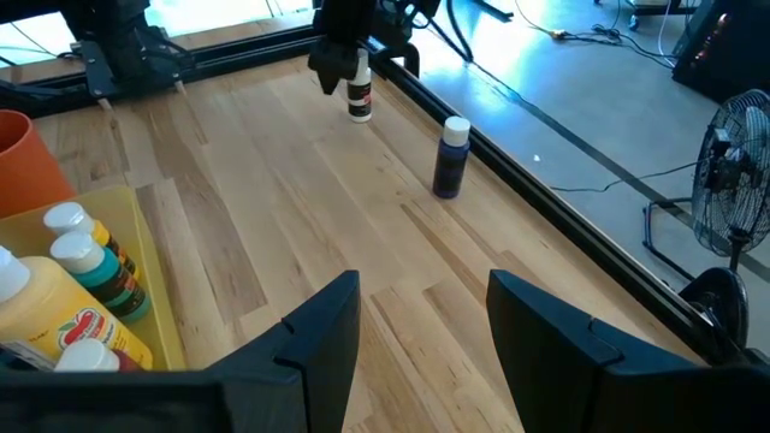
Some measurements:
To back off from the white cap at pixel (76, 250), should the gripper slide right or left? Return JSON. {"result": "right"}
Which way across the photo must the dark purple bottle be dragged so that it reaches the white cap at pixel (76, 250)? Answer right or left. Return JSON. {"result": "left"}
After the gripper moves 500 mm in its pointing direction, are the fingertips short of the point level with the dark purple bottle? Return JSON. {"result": false}
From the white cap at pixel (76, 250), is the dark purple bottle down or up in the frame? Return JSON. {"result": "up"}
